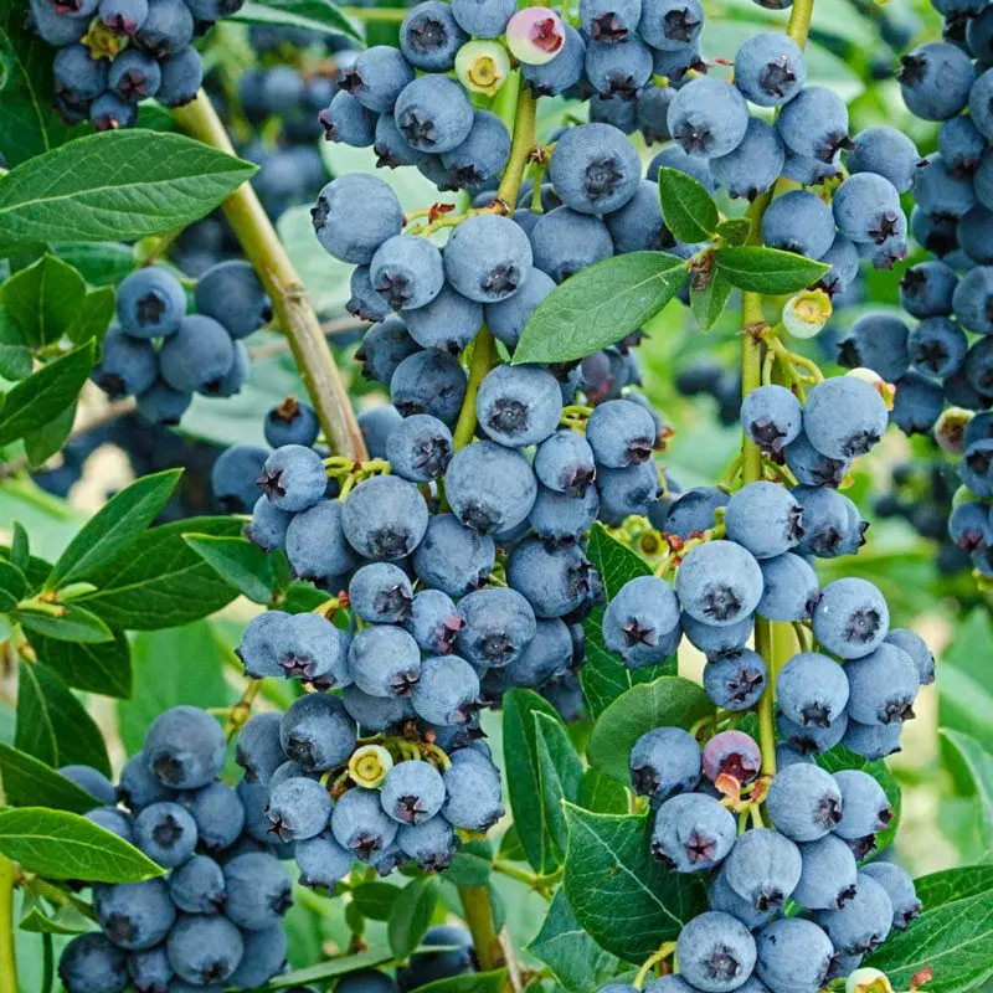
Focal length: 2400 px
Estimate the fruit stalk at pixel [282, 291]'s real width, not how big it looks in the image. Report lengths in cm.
That'd be about 0.7 cm.

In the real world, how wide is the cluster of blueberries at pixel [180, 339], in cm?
I'd put it at 4.4 cm.

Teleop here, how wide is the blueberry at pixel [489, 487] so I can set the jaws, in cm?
1.6 cm or so.

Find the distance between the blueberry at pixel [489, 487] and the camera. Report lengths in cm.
Around 40.7 cm.

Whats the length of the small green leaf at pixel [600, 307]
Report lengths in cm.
Looks like 3.3 cm.

